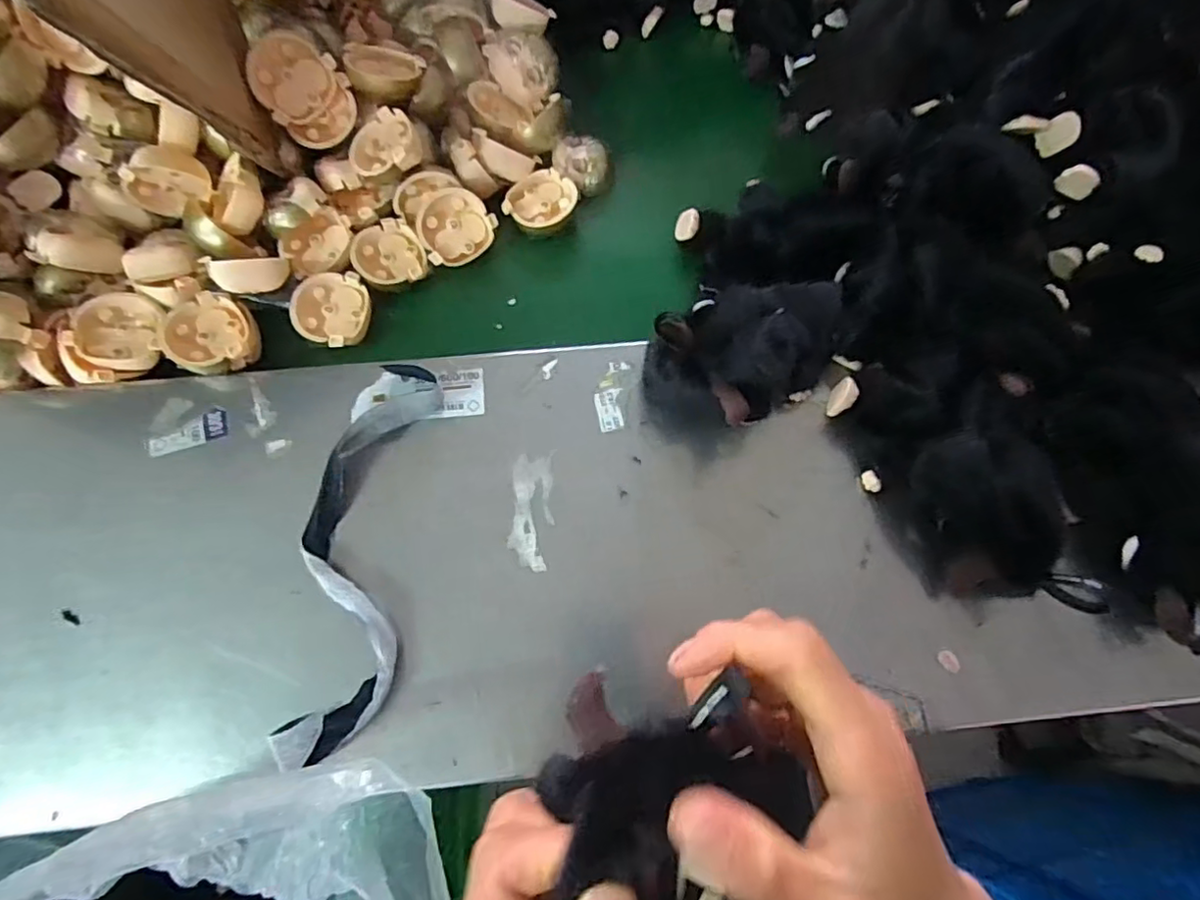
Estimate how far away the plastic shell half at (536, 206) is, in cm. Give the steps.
Endpoints: (519, 228), (570, 178)
Physical size ≈ 5.2 cm
Apparent size = √((570 − 519)² + (228 − 178)²) = 71 px
Focal length ≈ 600 px
Distance = focal length × physical size ÷ apparent size = 600 × 5.2 ÷ 71 = 43.9 cm
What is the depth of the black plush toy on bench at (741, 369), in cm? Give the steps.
Endpoints: (644, 357), (833, 356)
Physical size ≈ 11.1 cm
Apparent size = √((833 − 644)² + (357 − 356)²) = 189 px
Distance = focal length × physical size ÷ apparent size = 600 × 11.1 ÷ 189 = 35.2 cm
